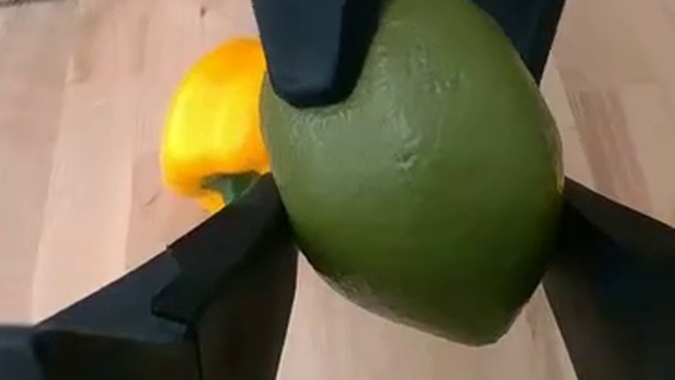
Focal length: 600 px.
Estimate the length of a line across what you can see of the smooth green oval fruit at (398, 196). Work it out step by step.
True span ~ 4.0 cm
Opposite edges: (316, 268), (532, 81)
Apparent span = sqrt((532 - 316)**2 + (268 - 81)**2) = 286 px
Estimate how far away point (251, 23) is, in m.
0.363
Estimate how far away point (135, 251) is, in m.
0.296
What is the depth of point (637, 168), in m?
0.299
